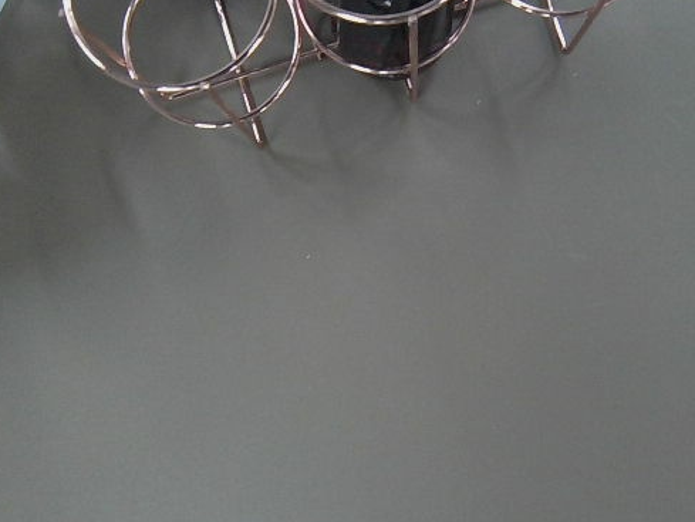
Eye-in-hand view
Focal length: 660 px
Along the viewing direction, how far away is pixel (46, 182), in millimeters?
about 394 mm
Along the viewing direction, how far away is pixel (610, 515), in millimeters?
about 358 mm
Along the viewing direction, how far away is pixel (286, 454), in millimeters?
about 375 mm
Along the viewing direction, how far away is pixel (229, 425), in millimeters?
about 379 mm
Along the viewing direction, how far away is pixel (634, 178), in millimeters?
about 365 mm
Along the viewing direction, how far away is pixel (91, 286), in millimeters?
about 389 mm
